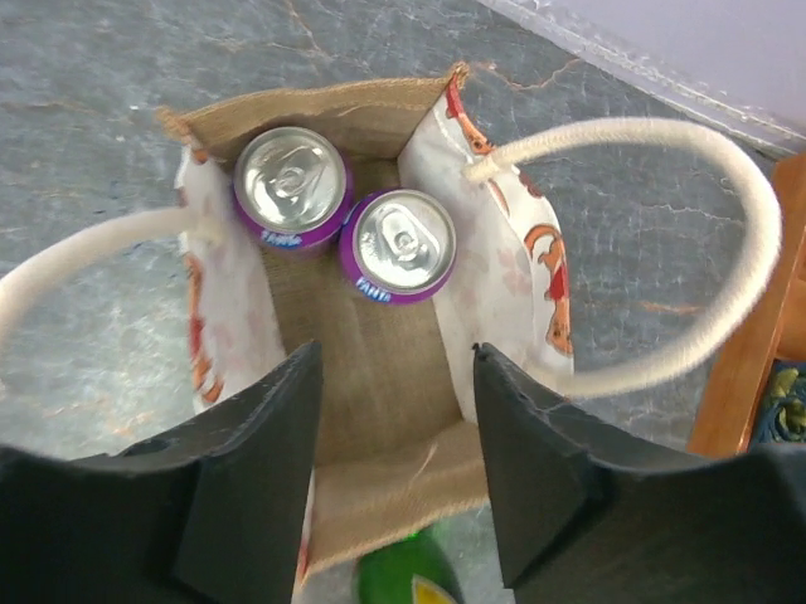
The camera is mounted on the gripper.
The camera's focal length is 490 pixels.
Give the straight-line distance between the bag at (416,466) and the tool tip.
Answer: 5.7 inches
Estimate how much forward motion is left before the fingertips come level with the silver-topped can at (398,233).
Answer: 4.3 inches
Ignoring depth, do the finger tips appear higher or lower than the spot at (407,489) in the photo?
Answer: higher
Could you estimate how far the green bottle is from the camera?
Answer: 11.1 inches
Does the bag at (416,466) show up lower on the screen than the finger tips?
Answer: yes
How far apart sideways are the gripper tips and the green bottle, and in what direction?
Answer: 0.2 inches to the right
